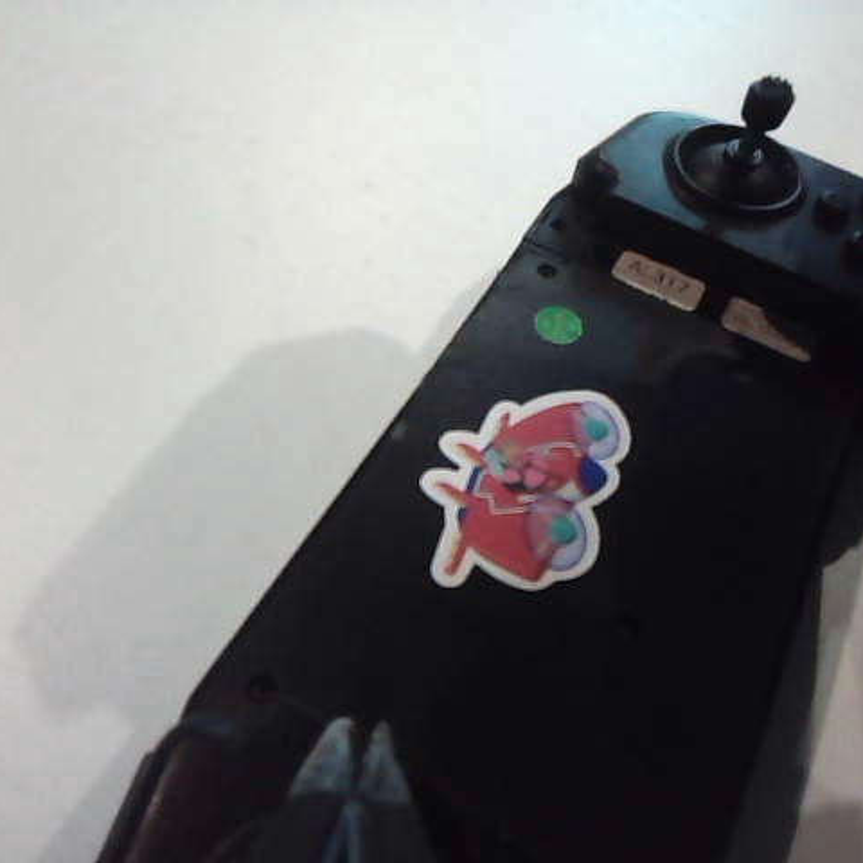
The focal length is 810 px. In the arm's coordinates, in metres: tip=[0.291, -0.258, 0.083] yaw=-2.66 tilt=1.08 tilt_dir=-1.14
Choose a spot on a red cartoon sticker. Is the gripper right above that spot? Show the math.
Red cartoon sticker: at (529, 491)
Going straight down, the gripper lands at: (352, 825)
Gap right in the image ≈ 0.028 m
Gap up in the image ≈ 0.052 m
Image right, in the arm's axes = (cos(yaw), sin(yaw)) = (cos(-2.66), sin(-2.66)) = (-0.886, -0.463)
Image up, in the arm's axes = (-sin(yaw), cos(yaw)) = (0.463, -0.886)
Move = gap right · image right + gap up · image up = 0.028 · (-0.886, -0.463) + 0.052 · (0.463, -0.886) = (-0.001, -0.059) m
Goal = tip + move = (0.291, -0.258) + (-0.001, -0.059) = (0.290, -0.317) m
Distance to move = √((-0.001)² + (-0.059)²) = 0.059 m
Lined up (within 0.02 m)? 0.059 ≥ 0.02, so no
